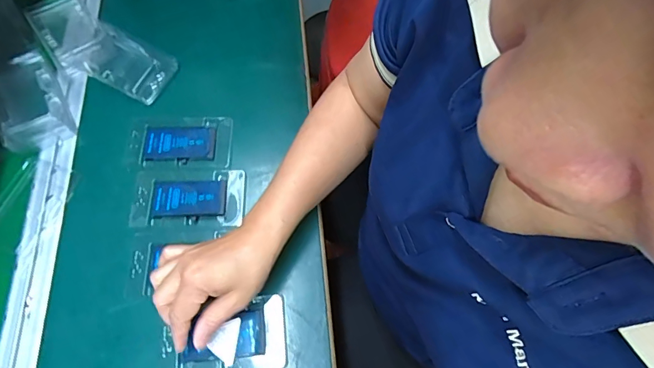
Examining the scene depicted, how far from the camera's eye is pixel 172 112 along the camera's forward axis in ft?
1.674

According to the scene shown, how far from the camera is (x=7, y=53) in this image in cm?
53.2

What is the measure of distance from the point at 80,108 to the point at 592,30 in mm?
584

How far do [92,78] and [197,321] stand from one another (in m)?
0.364

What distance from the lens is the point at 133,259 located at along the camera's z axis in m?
0.433

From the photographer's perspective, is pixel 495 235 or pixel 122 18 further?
pixel 122 18

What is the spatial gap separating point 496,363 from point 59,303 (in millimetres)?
434

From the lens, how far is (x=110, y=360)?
0.403m

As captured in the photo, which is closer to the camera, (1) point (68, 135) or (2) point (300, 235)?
(2) point (300, 235)

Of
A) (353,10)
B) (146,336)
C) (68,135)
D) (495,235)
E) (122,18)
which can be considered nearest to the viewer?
(495,235)

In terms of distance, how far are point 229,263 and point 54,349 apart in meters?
0.224

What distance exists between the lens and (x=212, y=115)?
51.6cm

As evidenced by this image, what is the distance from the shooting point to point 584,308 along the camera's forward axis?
0.183 metres

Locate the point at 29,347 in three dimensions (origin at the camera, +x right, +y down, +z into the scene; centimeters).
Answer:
(-30.9, 17.0, 41.0)

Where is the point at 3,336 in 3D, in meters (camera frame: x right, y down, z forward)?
(-0.340, 0.160, 0.414)

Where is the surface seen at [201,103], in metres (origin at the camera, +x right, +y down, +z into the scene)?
(-0.167, -0.107, 0.526)

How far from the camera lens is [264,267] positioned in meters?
0.372

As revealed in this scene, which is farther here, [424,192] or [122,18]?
[122,18]

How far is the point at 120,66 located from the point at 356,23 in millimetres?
605

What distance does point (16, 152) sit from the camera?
480 millimetres

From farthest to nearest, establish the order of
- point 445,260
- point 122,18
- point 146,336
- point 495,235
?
point 122,18, point 146,336, point 445,260, point 495,235

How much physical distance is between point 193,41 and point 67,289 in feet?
1.171

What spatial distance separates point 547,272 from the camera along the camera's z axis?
7.83 inches
